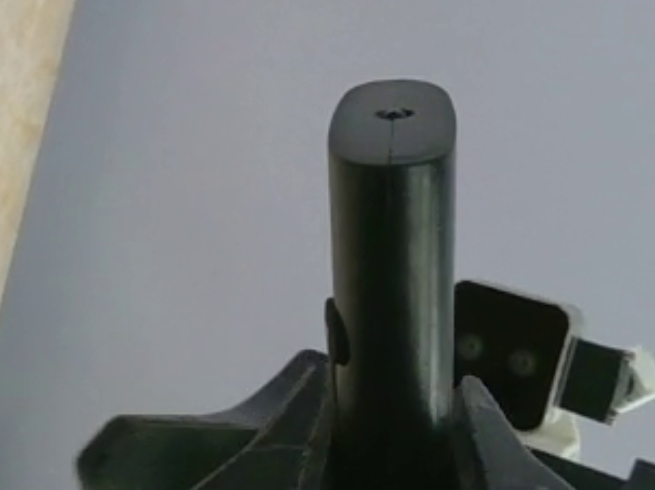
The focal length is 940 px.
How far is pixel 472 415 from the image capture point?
12.4 centimetres

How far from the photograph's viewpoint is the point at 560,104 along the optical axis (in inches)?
31.91

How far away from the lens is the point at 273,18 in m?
0.823

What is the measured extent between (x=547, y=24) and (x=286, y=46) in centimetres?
23.0

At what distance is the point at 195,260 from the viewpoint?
0.808 metres

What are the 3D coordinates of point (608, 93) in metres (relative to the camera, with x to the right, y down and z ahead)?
(0.248, -0.133, 0.810)

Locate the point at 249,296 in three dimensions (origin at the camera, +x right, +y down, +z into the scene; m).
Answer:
(-0.064, 0.045, 0.804)

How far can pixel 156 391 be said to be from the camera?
0.801m

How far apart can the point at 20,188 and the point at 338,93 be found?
0.273 metres

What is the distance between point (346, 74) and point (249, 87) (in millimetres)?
85

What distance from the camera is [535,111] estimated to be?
0.810 metres

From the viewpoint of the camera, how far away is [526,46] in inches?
32.10

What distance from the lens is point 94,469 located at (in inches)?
6.82

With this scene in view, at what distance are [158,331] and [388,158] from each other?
726 mm

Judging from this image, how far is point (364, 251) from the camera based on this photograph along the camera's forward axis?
0.102 metres

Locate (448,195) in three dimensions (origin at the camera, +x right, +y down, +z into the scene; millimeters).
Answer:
(13, -5, 101)
